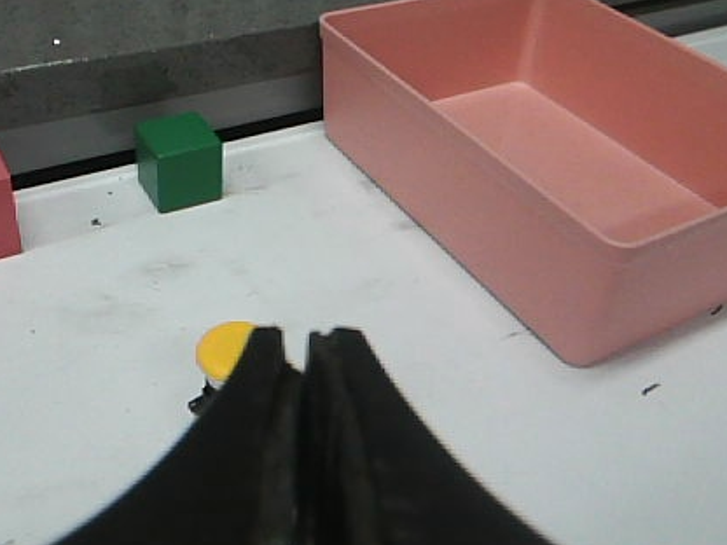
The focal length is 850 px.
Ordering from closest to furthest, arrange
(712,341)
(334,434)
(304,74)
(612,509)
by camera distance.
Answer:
(334,434) → (612,509) → (712,341) → (304,74)

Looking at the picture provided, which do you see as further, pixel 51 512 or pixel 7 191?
pixel 7 191

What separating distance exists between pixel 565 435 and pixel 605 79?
36.5cm

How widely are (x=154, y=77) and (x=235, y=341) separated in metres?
0.28

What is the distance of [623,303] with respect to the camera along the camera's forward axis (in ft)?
1.62

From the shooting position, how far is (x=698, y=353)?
54.2 cm

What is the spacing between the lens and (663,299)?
1.705 feet

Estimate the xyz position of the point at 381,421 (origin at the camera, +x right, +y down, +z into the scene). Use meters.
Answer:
(0.002, 0.016, 0.095)

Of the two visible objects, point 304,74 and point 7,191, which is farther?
point 304,74

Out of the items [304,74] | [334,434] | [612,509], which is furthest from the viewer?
[304,74]

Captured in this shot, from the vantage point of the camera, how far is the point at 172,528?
0.07 metres

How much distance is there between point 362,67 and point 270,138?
11.8 centimetres

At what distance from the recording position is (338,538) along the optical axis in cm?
8.9

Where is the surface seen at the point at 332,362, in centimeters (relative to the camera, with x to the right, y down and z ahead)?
(-0.4, 1.1, 10.9)

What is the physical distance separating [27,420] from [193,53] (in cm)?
28.8

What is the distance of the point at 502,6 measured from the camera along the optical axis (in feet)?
2.41

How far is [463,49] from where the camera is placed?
73.9cm

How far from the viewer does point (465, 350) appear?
523 millimetres

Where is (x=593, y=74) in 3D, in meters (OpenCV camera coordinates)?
(0.197, -0.170, 0.737)

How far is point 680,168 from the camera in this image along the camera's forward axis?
69.3 cm

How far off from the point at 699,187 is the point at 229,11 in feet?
1.28
